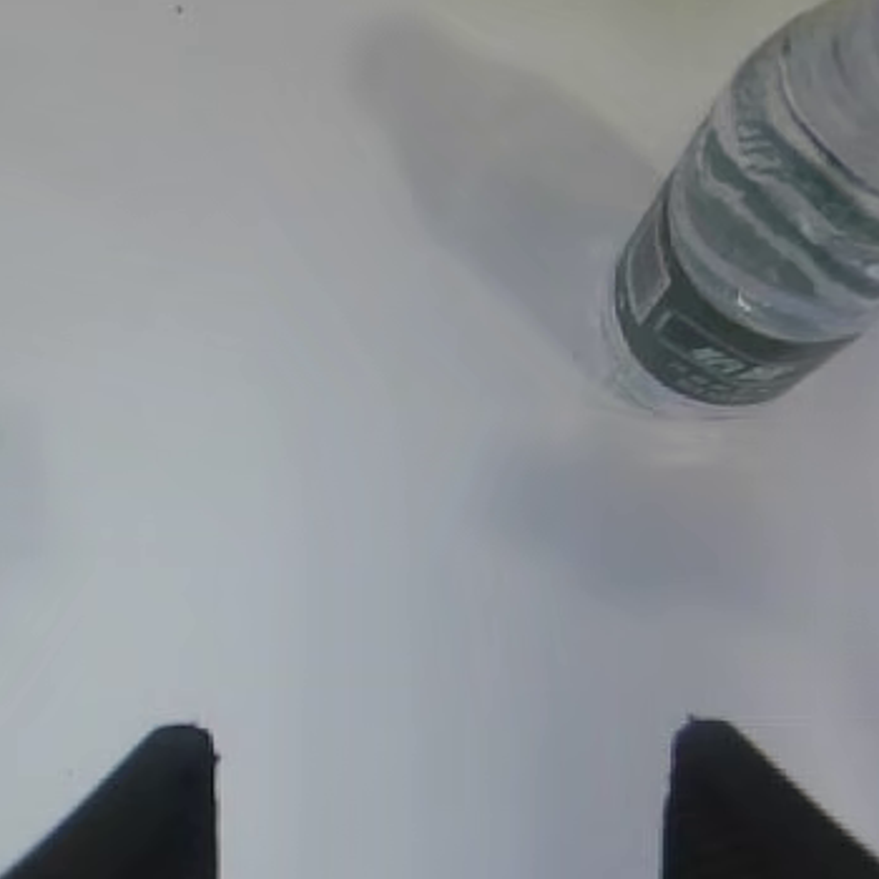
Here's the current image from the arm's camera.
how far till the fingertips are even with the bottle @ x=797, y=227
142 mm
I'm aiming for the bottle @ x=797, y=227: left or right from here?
right
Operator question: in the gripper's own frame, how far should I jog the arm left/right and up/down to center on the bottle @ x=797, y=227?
right by 70 mm, then up by 34 mm
